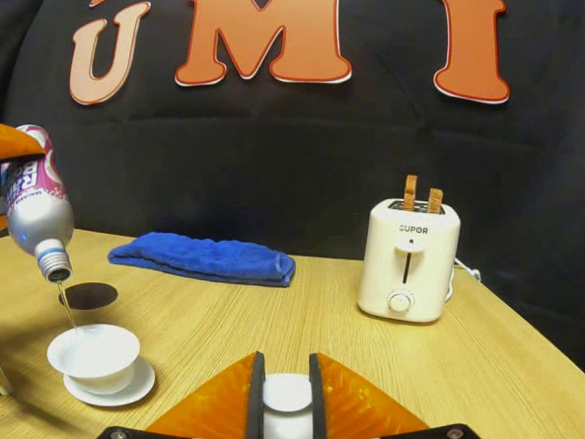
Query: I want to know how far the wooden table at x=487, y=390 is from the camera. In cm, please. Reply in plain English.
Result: Measured from the camera, the wooden table at x=487, y=390 is 22.0 cm away.
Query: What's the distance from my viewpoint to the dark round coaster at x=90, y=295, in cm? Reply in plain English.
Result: The distance from the camera to the dark round coaster at x=90, y=295 is 39.8 cm.
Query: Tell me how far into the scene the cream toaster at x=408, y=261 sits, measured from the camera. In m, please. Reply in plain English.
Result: The distance between the lens and the cream toaster at x=408, y=261 is 0.360 m.
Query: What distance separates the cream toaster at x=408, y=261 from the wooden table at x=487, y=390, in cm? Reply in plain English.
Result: A straight line from the cream toaster at x=408, y=261 to the wooden table at x=487, y=390 would be 19.7 cm long.
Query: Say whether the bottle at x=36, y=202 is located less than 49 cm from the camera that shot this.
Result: Yes
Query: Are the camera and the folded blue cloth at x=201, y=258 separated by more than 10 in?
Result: Yes
